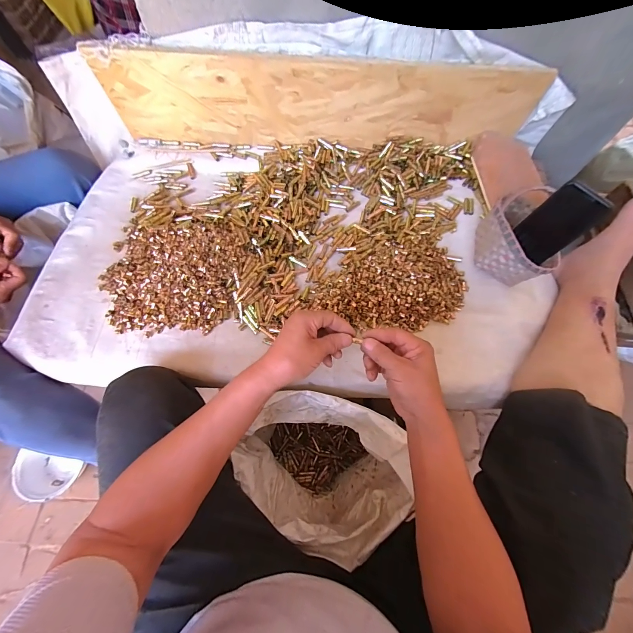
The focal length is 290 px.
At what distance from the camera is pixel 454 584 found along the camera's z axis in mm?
305

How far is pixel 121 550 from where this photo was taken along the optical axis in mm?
283

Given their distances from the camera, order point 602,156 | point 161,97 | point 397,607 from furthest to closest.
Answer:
point 602,156, point 161,97, point 397,607

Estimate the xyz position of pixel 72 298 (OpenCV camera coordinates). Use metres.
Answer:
(-0.458, -0.034, 0.551)

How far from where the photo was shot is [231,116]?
66.3 centimetres

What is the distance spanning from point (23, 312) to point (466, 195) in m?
0.90

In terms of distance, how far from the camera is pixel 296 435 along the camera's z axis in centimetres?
77.2

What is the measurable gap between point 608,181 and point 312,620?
57.89 inches

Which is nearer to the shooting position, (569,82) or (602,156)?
(569,82)

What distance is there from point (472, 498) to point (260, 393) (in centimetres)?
27.1

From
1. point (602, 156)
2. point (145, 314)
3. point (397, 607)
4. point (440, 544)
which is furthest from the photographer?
point (602, 156)

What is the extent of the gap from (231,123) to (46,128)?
602mm

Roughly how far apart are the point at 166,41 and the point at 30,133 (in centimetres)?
54.3

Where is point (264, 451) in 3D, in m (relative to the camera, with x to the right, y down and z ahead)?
(-0.093, 0.240, 0.523)

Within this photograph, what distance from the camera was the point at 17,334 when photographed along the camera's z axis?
0.51 metres

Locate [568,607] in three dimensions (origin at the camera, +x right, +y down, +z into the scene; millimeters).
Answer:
(280, 324, 327)

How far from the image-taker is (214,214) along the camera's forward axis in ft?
2.09

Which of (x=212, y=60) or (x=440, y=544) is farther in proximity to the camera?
(x=212, y=60)

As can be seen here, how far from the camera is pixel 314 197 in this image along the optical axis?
672 mm

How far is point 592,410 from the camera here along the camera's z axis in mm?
388

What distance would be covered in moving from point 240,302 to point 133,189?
1.349 ft

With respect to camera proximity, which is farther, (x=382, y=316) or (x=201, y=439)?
(x=382, y=316)

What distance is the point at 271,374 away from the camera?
353mm
